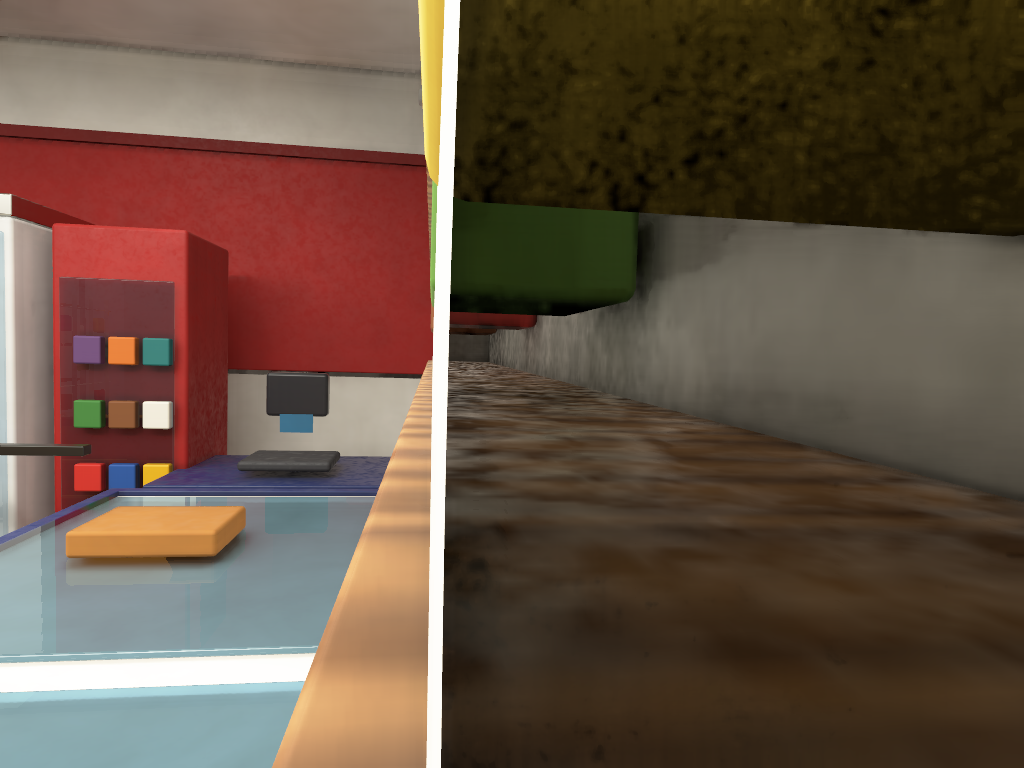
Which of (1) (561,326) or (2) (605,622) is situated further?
(1) (561,326)

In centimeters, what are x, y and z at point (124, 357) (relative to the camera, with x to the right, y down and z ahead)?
(-180.8, -12.4, 282.7)

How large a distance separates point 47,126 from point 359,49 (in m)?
1.954

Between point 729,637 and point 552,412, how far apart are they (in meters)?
0.412

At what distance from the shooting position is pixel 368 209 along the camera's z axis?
12.629ft

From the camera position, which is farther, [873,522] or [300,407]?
[300,407]

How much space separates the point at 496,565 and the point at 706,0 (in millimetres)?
121

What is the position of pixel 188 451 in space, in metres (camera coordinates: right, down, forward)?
(-1.579, 0.330, 2.957)

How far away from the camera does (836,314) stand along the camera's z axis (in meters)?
0.350

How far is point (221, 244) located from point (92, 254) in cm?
96.5

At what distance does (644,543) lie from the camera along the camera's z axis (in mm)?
170

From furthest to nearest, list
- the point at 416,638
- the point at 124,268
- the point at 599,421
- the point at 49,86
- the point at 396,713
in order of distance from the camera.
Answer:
the point at 49,86, the point at 124,268, the point at 599,421, the point at 416,638, the point at 396,713

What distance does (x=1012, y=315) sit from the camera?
0.799 feet

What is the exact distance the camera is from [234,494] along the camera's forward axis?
2258mm

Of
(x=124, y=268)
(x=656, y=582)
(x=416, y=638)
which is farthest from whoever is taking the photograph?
(x=124, y=268)

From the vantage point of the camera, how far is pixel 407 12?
3.218 m

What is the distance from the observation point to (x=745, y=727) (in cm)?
8.7

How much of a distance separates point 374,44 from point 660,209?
3969 mm

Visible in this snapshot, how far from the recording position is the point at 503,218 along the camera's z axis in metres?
0.589

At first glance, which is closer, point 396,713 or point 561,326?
point 396,713

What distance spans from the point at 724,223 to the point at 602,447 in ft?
0.830

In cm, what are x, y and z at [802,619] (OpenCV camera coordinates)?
(5.9, 4.8, 12.3)

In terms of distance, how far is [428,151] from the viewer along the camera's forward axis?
0.190 metres
